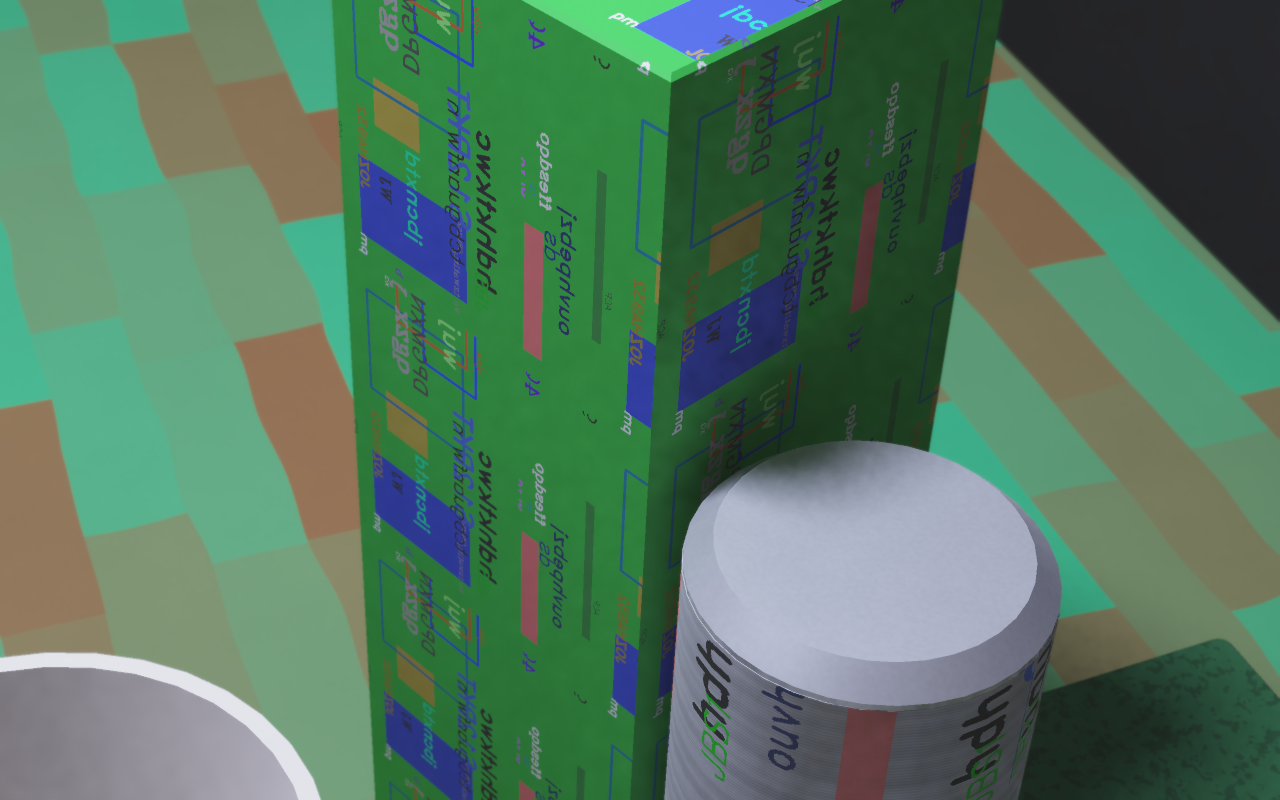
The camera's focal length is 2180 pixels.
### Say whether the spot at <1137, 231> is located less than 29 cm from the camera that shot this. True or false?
false

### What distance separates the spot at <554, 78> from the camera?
I'd say 29.0 cm.

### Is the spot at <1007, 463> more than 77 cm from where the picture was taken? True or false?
false

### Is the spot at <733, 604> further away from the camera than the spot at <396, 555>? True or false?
false

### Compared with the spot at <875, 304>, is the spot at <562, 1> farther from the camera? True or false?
false

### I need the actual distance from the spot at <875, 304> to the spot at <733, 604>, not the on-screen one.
My estimate is 6.6 cm.

